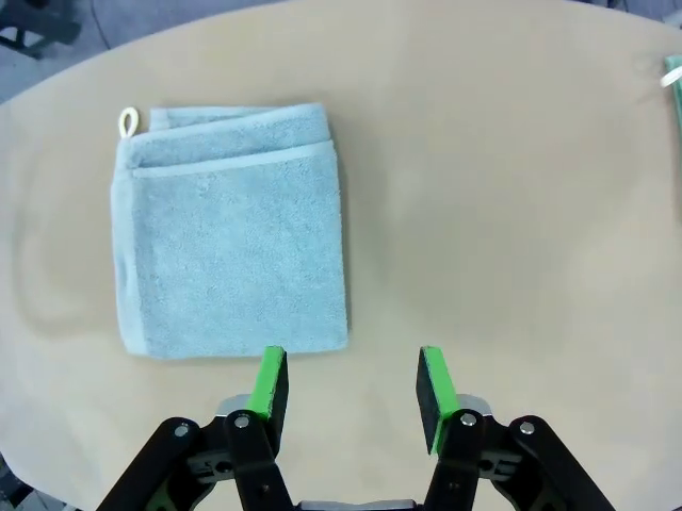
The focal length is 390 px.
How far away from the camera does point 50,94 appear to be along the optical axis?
11.15 inches

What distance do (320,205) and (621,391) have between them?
327mm

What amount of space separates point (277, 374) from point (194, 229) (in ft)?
0.659

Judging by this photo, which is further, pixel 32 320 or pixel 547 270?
pixel 32 320

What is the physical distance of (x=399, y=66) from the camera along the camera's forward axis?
0.250 meters

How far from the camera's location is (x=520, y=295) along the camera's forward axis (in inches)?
10.97

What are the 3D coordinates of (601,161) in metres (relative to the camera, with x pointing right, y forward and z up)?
(0.201, 0.246, 0.079)

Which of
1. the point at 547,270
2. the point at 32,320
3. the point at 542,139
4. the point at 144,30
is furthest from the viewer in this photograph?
the point at 144,30

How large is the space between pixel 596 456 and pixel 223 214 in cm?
43.2

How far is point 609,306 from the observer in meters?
0.270

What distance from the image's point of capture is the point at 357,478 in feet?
1.117

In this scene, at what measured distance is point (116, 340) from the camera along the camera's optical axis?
33.7 centimetres

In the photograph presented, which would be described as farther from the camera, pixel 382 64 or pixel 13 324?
pixel 13 324

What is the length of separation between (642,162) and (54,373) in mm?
648

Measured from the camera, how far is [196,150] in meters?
0.280

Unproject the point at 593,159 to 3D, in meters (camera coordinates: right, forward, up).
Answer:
(0.193, 0.246, 0.080)

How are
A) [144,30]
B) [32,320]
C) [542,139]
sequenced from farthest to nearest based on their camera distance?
1. [144,30]
2. [32,320]
3. [542,139]

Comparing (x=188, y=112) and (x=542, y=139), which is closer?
(x=542, y=139)

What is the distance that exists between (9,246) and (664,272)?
26.92 inches

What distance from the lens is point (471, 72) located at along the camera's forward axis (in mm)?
245

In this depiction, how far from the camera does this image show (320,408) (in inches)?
12.74

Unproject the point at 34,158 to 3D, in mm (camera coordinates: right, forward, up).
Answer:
(-322, 302, 110)

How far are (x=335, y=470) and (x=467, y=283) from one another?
8.67 inches
